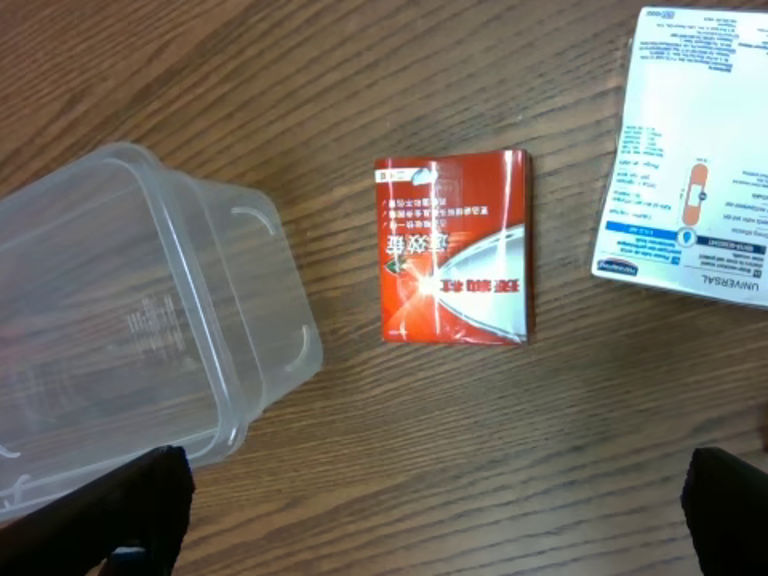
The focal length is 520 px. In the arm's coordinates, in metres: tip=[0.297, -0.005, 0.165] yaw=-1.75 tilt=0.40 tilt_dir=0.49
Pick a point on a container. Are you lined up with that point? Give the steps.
Container: pixel (120, 277)
Spot straight below the gripper: (514, 327)
Offset right in the picture ≈ -0.255 m
Offset up in the picture ≈ 0.012 m
Picture right, in the arm's axes = (cos(yaw), sin(yaw)) = (cos(-1.75), sin(-1.75)) = (-0.178, -0.984)
Picture up, in the arm's axes = (-sin(yaw), cos(yaw)) = (0.984, -0.178)
Move = offset right × picture right + offset up × picture up = -0.255 × (-0.178, -0.984) + 0.012 × (0.984, -0.178) = (0.057, 0.249) m
New position = tip + move = (0.297, -0.005) + (0.057, 0.249) = (0.354, 0.244) m
Distance to move = √(0.057² + 0.249²) = 0.255 m
Lined up (within 0.02 m)? 0.255 ≥ 0.02, so no
